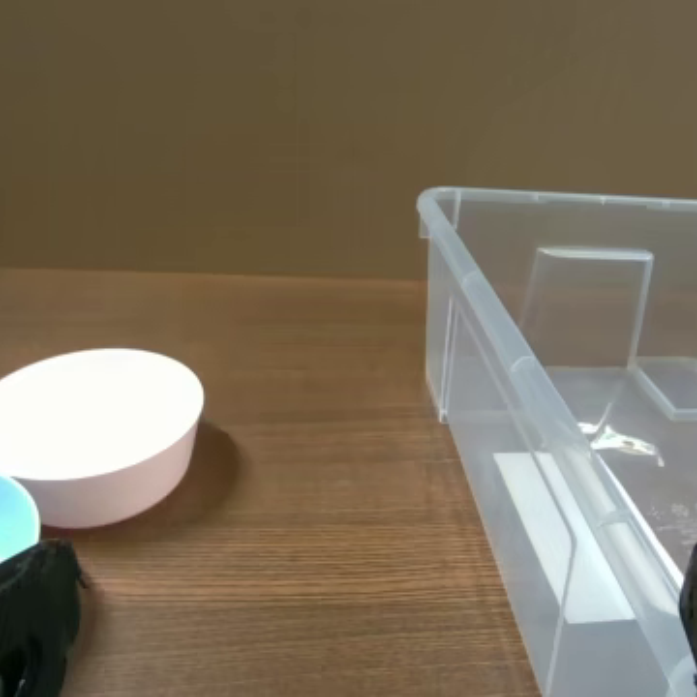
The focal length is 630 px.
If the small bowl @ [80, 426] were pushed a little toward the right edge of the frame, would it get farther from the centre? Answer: No.
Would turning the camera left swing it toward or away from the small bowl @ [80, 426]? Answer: Toward.
